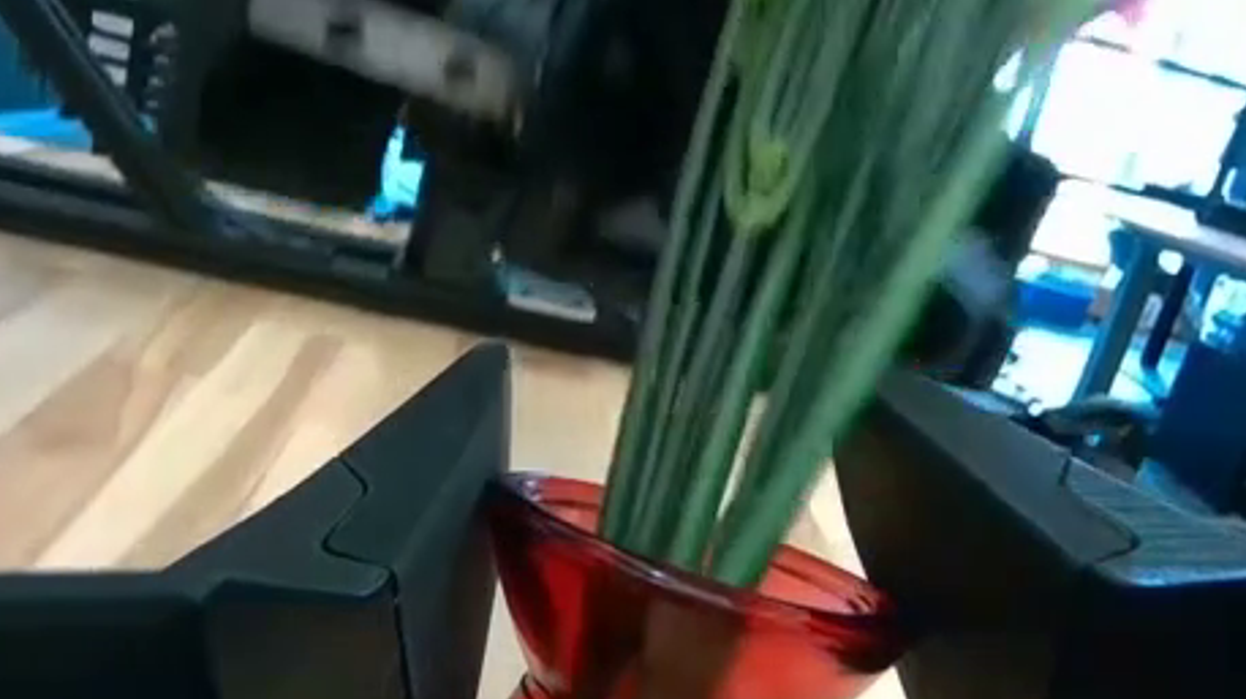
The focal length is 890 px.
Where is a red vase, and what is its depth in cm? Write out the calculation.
Position in the image: (673, 656)
Endpoints: (510, 606), (888, 606)
Size in pixels = 888 - 510 = 378 px
Physical size ≈ 3.7 cm
Distance from the camera = focal length · physical size / size in pixels = 890 · 3.7 / 378 = 8.7 cm
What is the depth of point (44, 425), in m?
0.301
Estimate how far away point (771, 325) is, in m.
0.089
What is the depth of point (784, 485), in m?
0.088
